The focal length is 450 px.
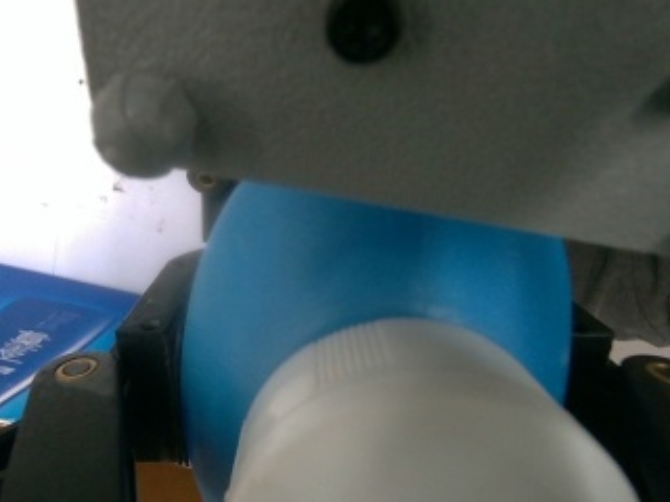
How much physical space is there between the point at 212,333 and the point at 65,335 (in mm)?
238

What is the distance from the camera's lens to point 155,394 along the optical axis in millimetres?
81

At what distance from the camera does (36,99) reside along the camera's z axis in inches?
11.80

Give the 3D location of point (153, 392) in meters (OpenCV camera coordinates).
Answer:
(-0.034, 0.026, 0.081)

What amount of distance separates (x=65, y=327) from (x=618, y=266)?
1.479 ft

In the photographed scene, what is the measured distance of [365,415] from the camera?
0.167 ft

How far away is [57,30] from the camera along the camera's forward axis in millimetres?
289

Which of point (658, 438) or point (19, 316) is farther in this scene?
point (19, 316)

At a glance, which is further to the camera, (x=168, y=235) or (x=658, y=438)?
(x=168, y=235)

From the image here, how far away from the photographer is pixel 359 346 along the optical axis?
6.2 cm

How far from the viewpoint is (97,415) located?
2.51 inches

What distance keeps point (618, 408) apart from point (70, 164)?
0.347m

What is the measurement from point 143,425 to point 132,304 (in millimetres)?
264

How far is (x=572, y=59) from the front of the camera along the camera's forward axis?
0.036 metres

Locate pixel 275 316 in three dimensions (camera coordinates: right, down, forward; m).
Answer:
(-0.009, 0.010, 0.068)

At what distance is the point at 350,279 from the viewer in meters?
0.067

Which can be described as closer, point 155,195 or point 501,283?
point 501,283
